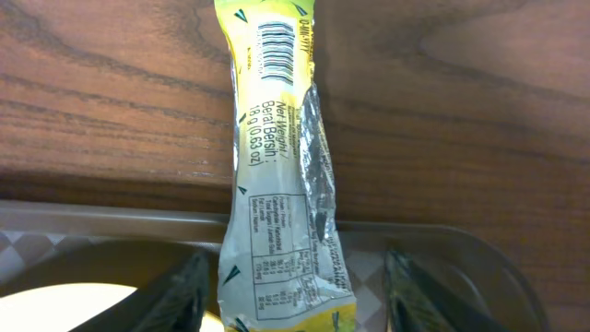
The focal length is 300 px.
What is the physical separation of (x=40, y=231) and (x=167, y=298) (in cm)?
10.3

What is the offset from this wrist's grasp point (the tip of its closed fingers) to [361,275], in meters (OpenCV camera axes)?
(0.031, 0.014, 0.036)

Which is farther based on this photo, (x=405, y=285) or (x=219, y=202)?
(x=219, y=202)

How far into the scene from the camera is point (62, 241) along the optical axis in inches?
5.06

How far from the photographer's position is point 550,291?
0.444 ft

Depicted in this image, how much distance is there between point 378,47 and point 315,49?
0.102 ft

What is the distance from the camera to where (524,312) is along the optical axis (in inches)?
5.10

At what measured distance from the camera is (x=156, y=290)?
6.6 centimetres

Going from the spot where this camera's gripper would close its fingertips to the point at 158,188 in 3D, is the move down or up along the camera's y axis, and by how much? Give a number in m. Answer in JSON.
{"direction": "up", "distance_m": 0.024}

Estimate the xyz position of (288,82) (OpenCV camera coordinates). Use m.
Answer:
(-0.002, -0.029, 0.107)

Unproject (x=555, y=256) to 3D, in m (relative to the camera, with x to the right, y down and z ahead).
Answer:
(0.122, 0.043, 0.138)

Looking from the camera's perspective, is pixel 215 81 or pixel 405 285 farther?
pixel 215 81

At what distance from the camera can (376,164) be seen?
140 mm

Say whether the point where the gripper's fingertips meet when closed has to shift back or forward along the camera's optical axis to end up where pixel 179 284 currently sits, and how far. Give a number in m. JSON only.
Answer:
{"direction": "back", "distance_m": 0.023}

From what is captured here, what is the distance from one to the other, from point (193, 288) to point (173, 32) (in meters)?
0.12

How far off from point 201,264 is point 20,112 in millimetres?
123

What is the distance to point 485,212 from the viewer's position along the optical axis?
13.9 cm

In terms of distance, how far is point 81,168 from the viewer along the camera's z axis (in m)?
0.13

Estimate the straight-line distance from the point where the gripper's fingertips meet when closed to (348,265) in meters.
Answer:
0.04

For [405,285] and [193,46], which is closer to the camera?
[405,285]

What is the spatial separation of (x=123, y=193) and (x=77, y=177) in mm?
22

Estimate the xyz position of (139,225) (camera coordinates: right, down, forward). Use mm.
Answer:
(-64, 26, 125)

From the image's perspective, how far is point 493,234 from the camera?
0.451ft

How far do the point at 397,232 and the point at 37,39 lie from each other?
19.1 cm

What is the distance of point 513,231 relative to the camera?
138mm
